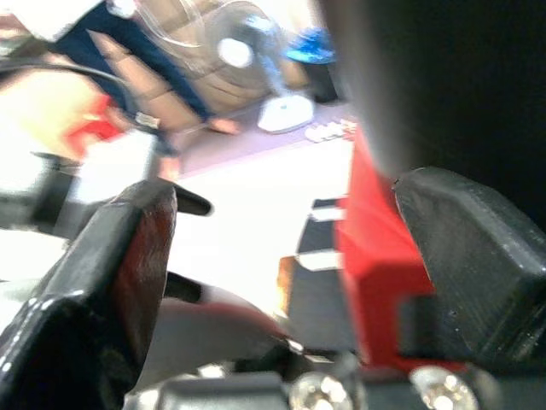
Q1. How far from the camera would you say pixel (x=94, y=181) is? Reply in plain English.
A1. Along the camera's viewing axis, pixel (x=94, y=181) is 0.25 m out.

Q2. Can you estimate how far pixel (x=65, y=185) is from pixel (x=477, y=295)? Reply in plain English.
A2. In the real scene, pixel (x=477, y=295) and pixel (x=65, y=185) are separated by 0.26 m, point to point.

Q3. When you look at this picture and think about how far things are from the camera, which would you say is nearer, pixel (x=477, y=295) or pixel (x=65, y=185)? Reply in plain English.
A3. Of pixel (x=477, y=295) and pixel (x=65, y=185), nearest the camera position is pixel (x=477, y=295).

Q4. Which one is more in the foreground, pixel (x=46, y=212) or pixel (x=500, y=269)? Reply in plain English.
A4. In this photo, of pixel (x=46, y=212) and pixel (x=500, y=269), the one closer to the camera is pixel (x=500, y=269).

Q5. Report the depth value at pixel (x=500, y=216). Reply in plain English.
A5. Seen from the camera, pixel (x=500, y=216) lies at a depth of 0.07 m.

